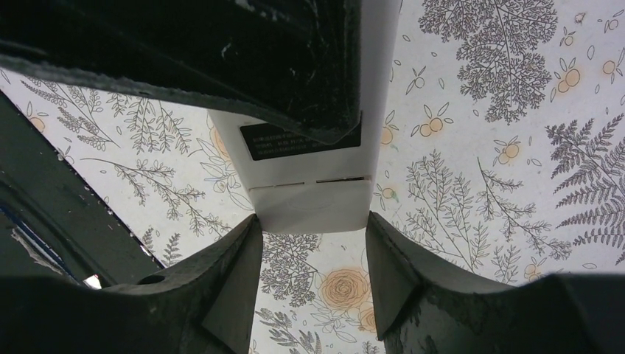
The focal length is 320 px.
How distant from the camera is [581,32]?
0.674 ft

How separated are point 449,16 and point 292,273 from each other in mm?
213

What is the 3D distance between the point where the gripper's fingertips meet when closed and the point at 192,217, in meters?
0.127

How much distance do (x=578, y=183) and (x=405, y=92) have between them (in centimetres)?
15.2

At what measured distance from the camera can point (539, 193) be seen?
9.42 inches

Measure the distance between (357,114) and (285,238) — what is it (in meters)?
0.174

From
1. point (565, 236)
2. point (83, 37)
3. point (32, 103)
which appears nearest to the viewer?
point (83, 37)

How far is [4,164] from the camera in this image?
0.221 meters

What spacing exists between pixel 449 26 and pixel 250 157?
171mm

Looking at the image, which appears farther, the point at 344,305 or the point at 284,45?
the point at 344,305

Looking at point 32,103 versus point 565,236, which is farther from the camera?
point 565,236

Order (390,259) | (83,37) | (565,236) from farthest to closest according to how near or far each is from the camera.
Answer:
(565,236) > (390,259) > (83,37)

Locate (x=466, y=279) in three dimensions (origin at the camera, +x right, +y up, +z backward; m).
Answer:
(0.034, -0.023, -0.072)

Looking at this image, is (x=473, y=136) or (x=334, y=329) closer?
(x=473, y=136)

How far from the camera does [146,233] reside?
24.0 cm

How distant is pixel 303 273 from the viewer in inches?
10.03

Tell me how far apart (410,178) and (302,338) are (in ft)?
0.541

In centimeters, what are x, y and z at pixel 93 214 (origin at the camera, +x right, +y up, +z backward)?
(-16.5, -2.5, -23.4)

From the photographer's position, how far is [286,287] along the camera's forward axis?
25.8 cm

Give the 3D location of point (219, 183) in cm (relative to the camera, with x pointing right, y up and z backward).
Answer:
(-6.9, -0.2, -23.0)

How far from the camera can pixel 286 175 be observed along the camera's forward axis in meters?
0.116

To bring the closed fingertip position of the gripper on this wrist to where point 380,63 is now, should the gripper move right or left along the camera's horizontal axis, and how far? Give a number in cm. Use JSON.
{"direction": "right", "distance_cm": 1.8}

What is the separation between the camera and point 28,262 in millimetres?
241

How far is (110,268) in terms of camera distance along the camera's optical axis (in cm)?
24.8

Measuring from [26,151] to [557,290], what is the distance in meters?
0.294

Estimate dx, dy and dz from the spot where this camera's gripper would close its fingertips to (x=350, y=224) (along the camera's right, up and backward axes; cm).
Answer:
(1.7, -0.2, 0.0)

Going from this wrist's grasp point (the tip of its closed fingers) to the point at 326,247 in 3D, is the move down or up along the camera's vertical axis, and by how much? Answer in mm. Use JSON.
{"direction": "down", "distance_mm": 34}
